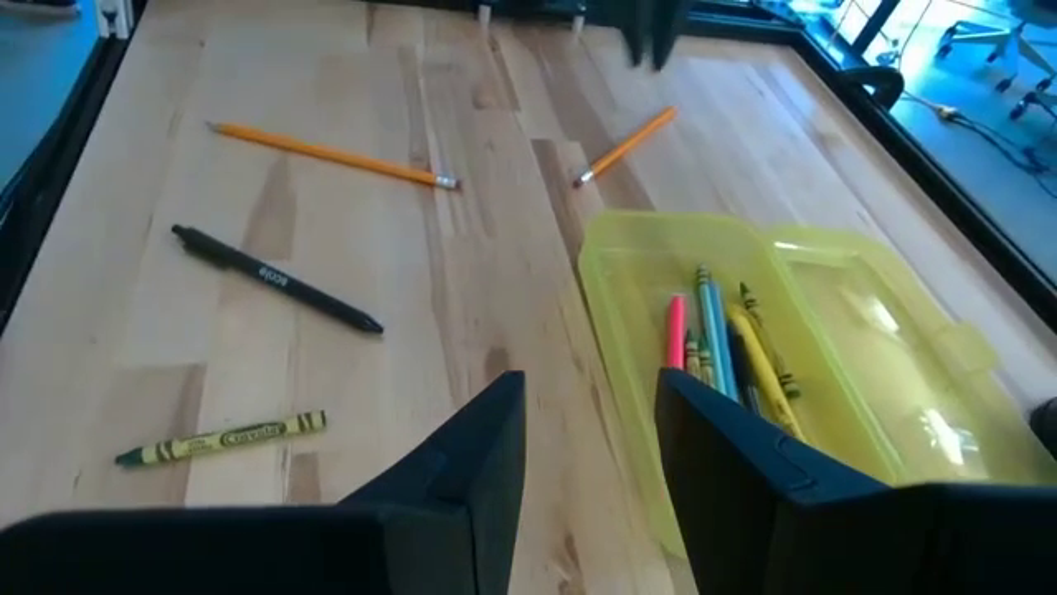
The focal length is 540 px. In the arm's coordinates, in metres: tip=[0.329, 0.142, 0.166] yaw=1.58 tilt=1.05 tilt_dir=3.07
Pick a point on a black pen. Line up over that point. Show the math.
Black pen: pixel (203, 247)
Spot straight below the gripper: (506, 584)
Error right in the image ~ -0.190 m
Error up in the image ~ 0.172 m
Image right, in the arm's axes = (cos(yaw), sin(yaw)) = (cos(1.58), sin(1.58)) = (-0.009, 1.000)
Image up, in the arm's axes = (-sin(yaw), cos(yaw)) = (-1.000, -0.009)
Move = error right * image right + error up * image up = -0.190 * (-0.009, 1.000) + 0.172 * (-1.000, -0.009) = (-0.170, -0.192) m
Goal = tip + move = (0.329, 0.142) + (-0.170, -0.192) = (0.159, -0.050) m
Distance to move = sqrt((-0.170)**2 + (-0.192)**2) = 0.256 m
Lined up to begin with (within 0.02 m)? 0.256 >= 0.02, so no
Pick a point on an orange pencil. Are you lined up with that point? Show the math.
Orange pencil: pixel (276, 141)
Spot straight below the gripper: (506, 584)
Error right in the image ~ -0.181 m
Error up in the image ~ 0.282 m
Image right, in the arm's axes = (cos(yaw), sin(yaw)) = (cos(1.58), sin(1.58)) = (-0.009, 1.000)
Image up, in the arm's axes = (-sin(yaw), cos(yaw)) = (-1.000, -0.009)
Move = error right * image right + error up * image up = -0.181 * (-0.009, 1.000) + 0.282 * (-1.000, -0.009) = (-0.280, -0.184) m
Goal = tip + move = (0.329, 0.142) + (-0.280, -0.184) = (0.049, -0.042) m
Distance to move = sqrt((-0.280)**2 + (-0.184)**2) = 0.335 m
Lined up (within 0.02 m)? 0.335 >= 0.02, so no
